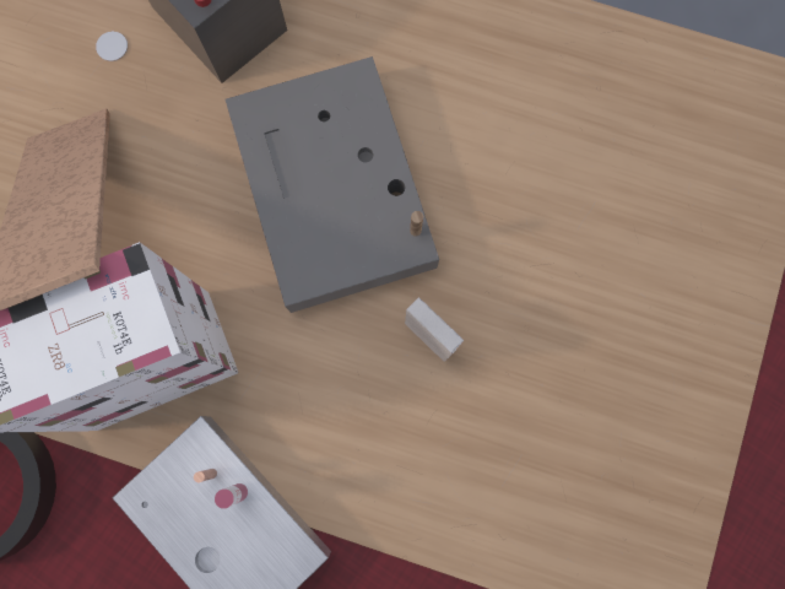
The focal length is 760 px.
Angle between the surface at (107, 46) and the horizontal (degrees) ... 0°
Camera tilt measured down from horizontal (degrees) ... 80°
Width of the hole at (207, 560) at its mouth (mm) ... 16 mm
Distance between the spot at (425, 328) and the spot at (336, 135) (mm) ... 154 mm
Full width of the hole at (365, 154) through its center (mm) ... 11 mm
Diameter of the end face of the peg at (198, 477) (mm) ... 7 mm
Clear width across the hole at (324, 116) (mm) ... 9 mm
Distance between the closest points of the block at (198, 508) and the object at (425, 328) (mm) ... 141 mm
